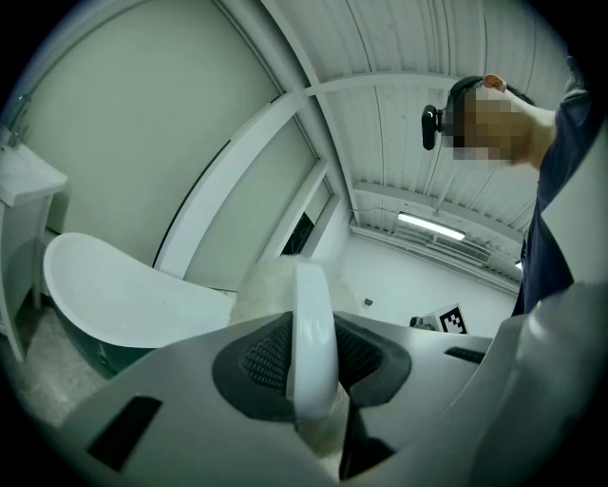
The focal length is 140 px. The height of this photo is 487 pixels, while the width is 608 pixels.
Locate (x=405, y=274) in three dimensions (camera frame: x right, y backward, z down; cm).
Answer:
(234.2, -293.0, 74.8)

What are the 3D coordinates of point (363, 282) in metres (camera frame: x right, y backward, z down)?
(1.401, -3.259, 0.954)

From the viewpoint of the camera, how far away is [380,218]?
312.2 cm

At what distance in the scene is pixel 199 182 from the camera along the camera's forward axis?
35.91 inches

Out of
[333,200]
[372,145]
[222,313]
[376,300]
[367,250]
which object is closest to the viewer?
[222,313]

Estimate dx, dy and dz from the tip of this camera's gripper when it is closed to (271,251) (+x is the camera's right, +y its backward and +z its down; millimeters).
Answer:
(-419, -1586, 55)

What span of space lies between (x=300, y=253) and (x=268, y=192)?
1265 millimetres

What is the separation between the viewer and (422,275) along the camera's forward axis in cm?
274.7

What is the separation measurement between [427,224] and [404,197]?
60.1 centimetres

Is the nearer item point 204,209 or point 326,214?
point 204,209

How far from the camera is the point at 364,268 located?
3.36 meters

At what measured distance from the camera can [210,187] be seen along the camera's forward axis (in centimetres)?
89.5

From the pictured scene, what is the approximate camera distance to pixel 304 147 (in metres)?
1.68

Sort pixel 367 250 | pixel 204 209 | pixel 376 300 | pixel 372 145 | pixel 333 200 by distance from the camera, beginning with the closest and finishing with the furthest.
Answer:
pixel 204 209 → pixel 372 145 → pixel 333 200 → pixel 376 300 → pixel 367 250

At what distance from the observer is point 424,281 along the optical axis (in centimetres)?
268.7

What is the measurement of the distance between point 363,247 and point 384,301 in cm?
142.2

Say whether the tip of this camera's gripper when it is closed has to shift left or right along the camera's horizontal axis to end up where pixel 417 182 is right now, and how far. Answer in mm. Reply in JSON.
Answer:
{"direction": "right", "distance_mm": 1657}

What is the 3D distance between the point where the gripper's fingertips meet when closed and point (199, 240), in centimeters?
117.6

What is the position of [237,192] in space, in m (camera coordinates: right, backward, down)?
(-0.643, -1.236, -0.472)

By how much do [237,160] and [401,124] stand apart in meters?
1.74

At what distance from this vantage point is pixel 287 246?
2.45 m

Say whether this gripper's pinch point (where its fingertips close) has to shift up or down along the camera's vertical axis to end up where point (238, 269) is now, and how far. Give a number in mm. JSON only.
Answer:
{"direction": "down", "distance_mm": 261}

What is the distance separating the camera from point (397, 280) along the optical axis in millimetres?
2957

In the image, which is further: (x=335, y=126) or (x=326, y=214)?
(x=326, y=214)

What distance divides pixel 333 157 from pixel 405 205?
158.8 centimetres

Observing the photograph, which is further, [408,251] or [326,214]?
[408,251]

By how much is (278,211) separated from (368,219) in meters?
2.58
